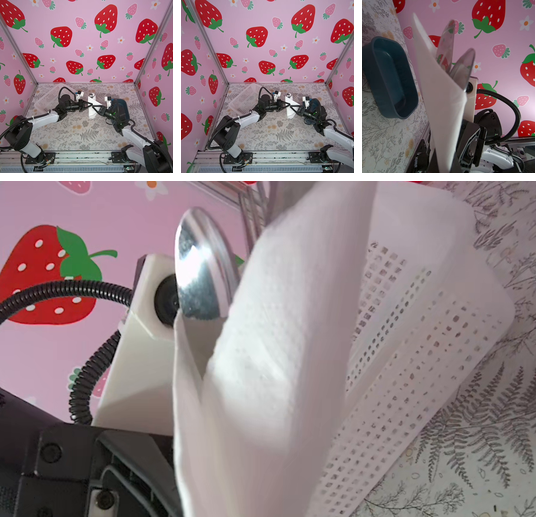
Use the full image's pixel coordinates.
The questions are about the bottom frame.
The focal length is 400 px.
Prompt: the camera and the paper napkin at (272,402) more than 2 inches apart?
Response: yes

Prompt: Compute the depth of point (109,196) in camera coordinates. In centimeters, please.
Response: roughly 76.6 centimeters

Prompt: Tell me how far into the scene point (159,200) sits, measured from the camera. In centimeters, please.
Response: roughly 80.0 centimeters

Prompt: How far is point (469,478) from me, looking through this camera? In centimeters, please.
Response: roughly 33.9 centimeters

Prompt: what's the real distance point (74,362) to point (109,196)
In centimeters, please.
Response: roughly 29.8 centimeters

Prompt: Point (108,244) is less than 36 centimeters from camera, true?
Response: no

